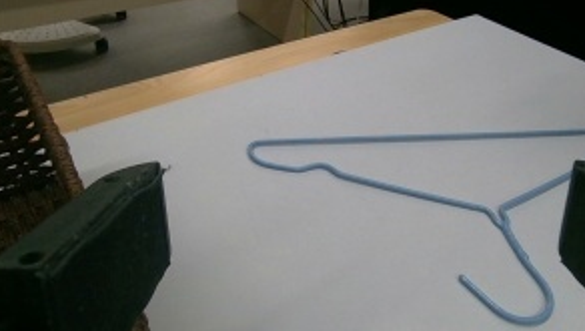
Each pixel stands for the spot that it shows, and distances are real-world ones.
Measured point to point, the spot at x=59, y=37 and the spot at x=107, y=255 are 184 centimeters apart.
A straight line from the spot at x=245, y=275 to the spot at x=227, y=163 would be 12 centimeters long.
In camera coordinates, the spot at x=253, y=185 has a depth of 37 centimeters.
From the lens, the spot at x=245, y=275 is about 30 centimeters away.
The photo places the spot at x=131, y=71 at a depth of 164 centimeters.
